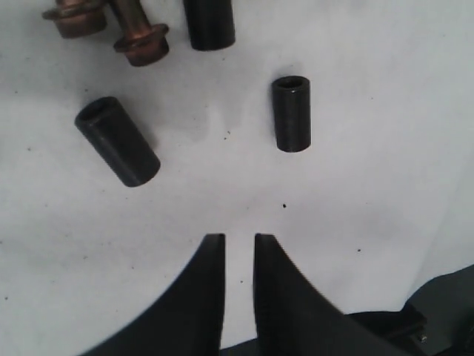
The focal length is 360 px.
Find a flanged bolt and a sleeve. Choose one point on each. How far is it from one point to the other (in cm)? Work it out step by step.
Flanged bolt: pixel (141, 41), depth ≈ 12.4 cm
Sleeve: pixel (208, 22), depth ≈ 13.2 cm
Gap in the image plane ≈ 2.4 cm
Depth gap = 13.2 - 12.4 = 0.8 cm
Distance = sqrt(gap in the image plane^2 + depth gap^2) = sqrt(2.4^2 + 0.8^2) = 2.5 cm
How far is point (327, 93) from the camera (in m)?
0.19
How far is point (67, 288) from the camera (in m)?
0.17
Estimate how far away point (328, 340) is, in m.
0.06
